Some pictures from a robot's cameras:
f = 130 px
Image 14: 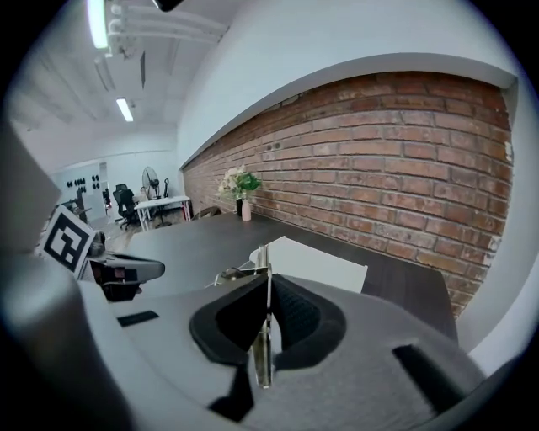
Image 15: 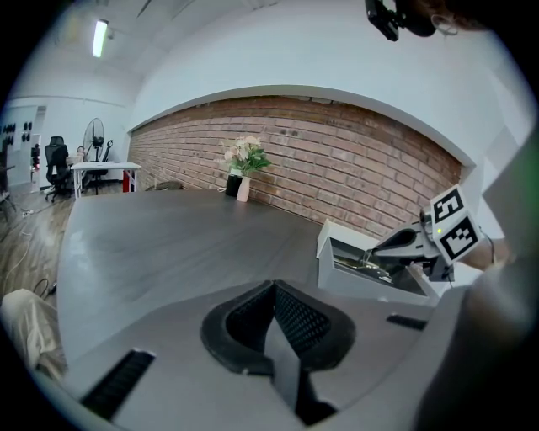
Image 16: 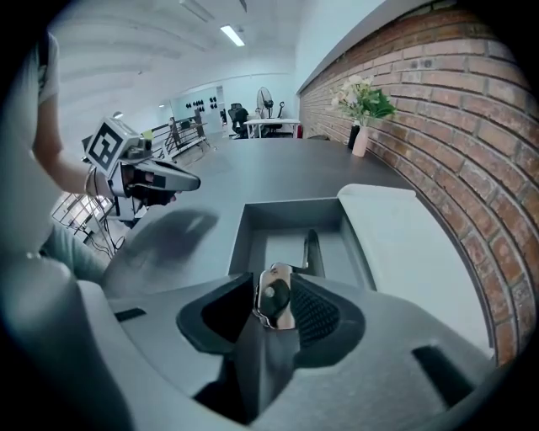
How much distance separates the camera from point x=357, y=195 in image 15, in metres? 0.579
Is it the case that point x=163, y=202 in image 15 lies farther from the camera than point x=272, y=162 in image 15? nope
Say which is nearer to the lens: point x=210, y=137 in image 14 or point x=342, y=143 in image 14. point x=342, y=143 in image 14
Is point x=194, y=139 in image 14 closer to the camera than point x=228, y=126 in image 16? yep
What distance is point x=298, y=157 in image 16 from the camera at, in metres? 0.441
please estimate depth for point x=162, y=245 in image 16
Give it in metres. 0.177
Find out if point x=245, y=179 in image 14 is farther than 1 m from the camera nope
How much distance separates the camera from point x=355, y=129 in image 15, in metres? 0.519
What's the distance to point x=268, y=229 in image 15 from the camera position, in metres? 0.403
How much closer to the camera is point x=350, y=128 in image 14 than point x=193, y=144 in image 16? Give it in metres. 2.961
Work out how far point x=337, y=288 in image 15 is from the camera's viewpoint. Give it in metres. 0.179
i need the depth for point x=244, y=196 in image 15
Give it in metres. 0.659
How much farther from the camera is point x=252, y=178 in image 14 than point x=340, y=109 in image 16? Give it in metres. 0.327
